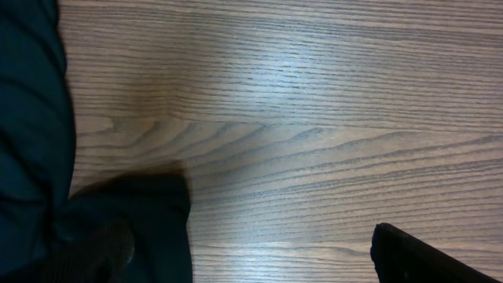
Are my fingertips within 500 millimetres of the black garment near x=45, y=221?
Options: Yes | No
Yes
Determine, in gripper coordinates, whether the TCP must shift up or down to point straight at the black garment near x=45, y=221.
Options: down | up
down
